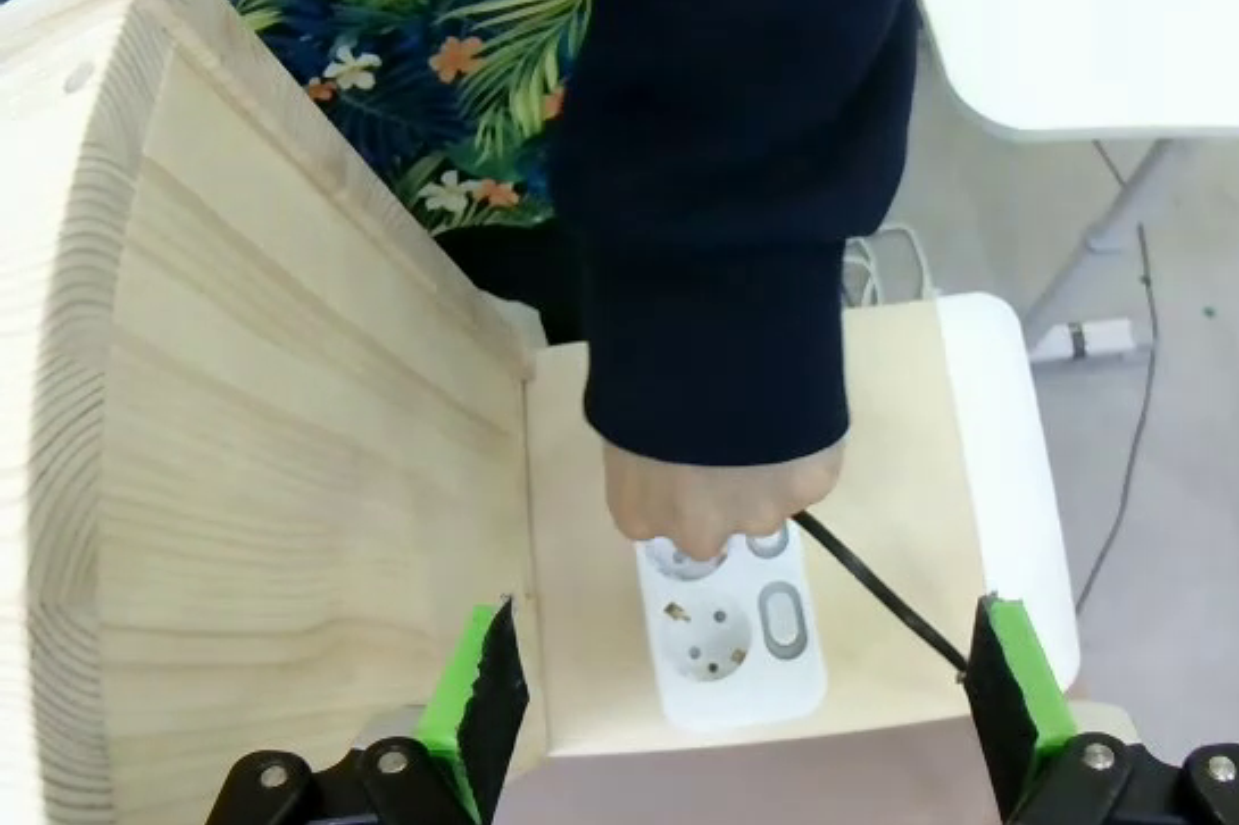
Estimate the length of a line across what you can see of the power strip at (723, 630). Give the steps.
Actual size ≈ 6.9 cm
Edges: (648, 643), (814, 616)
Apparent size = √((814 − 648)² + (643 − 616)²) = 168 px
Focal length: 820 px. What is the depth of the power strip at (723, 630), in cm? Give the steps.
Depth = focal length × actual size ÷ apparent size = 820 × 6.9 ÷ 168 = 33.7 cm
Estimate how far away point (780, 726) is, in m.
0.349
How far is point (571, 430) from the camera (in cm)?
39.4
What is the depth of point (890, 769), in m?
0.386
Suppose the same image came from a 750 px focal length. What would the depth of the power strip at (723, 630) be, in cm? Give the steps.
Depth = focal length × actual size ÷ apparent size = 750 × 6.9 ÷ 168 = 30.8 cm
